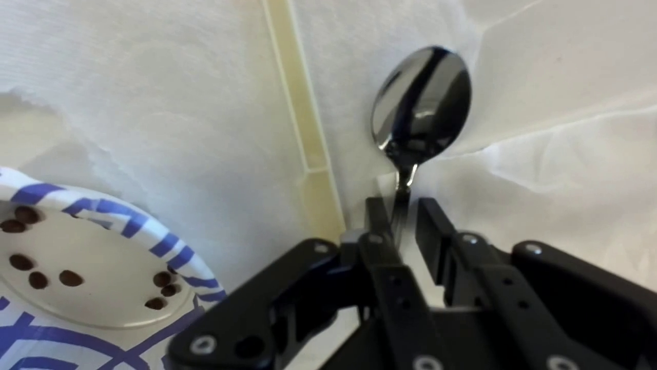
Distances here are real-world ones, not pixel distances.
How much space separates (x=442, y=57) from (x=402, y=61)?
14 mm

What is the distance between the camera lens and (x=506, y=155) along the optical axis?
0.160 metres

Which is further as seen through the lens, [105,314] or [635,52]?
[105,314]

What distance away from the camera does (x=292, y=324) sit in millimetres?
107

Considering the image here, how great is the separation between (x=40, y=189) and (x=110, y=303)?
0.351 feet

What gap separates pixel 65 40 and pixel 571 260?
18.1 centimetres

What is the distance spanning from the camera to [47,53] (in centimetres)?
13.4

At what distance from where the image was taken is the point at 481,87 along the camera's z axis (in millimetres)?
142

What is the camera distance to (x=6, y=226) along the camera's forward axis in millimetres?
177

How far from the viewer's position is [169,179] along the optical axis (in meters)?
0.165

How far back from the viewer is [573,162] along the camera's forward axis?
0.533ft

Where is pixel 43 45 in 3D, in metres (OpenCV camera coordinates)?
(-0.101, -0.049, 0.132)

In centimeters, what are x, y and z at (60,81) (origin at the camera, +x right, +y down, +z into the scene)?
(-10.0, -3.9, 14.0)

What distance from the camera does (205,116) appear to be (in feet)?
0.486

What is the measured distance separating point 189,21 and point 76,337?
18.9 cm

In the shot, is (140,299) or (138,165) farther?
(140,299)

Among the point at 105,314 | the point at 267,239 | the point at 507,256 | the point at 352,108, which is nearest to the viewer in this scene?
the point at 507,256

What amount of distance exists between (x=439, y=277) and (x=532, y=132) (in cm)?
7.1

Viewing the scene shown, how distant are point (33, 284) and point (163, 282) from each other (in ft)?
0.227

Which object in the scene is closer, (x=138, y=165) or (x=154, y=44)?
(x=154, y=44)

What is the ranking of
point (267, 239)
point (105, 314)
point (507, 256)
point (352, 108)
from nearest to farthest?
1. point (507, 256)
2. point (352, 108)
3. point (267, 239)
4. point (105, 314)

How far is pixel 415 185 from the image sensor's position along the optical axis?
166 mm

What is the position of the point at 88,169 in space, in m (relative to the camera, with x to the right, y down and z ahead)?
(-0.104, -0.008, 0.162)
